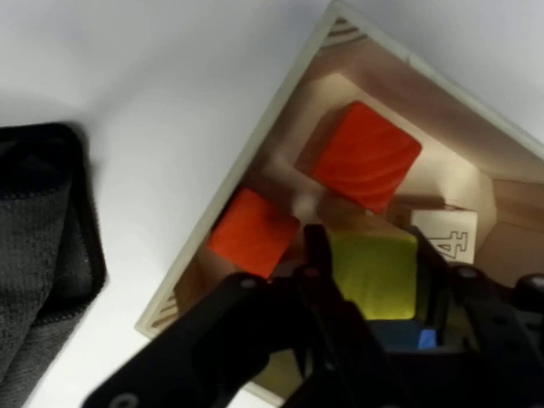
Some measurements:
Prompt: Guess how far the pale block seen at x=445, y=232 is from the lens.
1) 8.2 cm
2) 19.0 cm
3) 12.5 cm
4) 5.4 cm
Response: 2)

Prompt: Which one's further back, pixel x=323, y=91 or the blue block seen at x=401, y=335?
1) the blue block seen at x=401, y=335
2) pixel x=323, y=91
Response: 2)

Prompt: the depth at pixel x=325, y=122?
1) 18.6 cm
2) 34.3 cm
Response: 1)

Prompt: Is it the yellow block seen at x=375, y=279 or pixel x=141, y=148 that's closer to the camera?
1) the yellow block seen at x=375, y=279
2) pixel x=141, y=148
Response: 1)

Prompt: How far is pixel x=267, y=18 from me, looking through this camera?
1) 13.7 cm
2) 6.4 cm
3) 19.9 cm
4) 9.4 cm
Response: 3)

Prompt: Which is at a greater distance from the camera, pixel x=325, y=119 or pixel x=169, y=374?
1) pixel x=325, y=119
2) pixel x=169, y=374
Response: 1)

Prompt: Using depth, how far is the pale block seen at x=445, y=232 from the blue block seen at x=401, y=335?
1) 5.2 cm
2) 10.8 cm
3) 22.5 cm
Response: 1)

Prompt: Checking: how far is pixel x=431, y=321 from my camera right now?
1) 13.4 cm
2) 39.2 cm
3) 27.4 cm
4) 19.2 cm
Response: 1)

